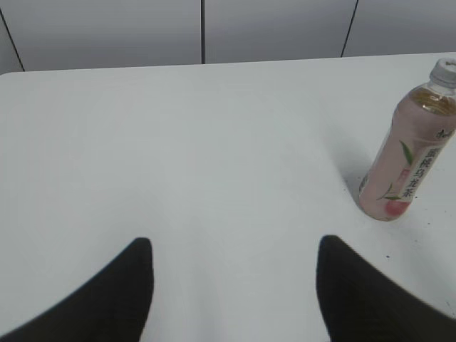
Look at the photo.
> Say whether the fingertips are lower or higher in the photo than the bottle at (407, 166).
The fingertips are lower in the photo.
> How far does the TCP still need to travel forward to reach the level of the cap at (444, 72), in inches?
About 9.8 inches along the axis.
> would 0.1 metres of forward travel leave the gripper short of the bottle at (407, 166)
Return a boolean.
true
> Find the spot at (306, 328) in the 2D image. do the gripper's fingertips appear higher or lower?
In the 2D image, the gripper's fingertips appear higher than the spot at (306, 328).
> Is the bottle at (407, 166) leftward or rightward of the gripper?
The answer is right.
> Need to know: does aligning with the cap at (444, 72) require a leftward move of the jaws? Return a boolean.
false
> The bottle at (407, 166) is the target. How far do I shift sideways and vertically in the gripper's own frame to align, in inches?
Shift 7.8 inches right and 2.9 inches down.
